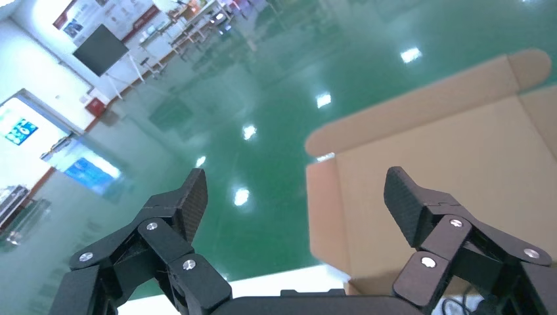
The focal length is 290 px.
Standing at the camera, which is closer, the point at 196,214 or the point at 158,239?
the point at 158,239

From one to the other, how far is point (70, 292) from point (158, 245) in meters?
0.024

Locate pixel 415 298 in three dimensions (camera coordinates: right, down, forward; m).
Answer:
(0.033, 0.034, 0.070)

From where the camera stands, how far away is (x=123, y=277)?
93 mm

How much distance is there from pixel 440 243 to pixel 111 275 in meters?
0.104

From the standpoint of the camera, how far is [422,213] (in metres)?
0.113

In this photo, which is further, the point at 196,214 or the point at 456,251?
the point at 196,214

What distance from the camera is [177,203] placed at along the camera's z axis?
0.117 meters

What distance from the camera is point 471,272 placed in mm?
97

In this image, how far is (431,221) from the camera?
108 mm

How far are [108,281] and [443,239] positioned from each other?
107 millimetres

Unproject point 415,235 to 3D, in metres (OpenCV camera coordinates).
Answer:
(0.057, 0.032, 0.119)

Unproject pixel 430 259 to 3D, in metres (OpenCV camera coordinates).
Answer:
(0.043, 0.029, 0.082)

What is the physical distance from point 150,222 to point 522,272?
118 mm

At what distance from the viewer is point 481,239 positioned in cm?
9.7

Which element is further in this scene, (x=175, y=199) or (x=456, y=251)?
(x=175, y=199)

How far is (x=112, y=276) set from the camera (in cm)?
9.1

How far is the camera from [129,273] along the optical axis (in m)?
0.095

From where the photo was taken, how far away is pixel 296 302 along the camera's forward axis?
0.068m

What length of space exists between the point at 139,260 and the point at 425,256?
91mm
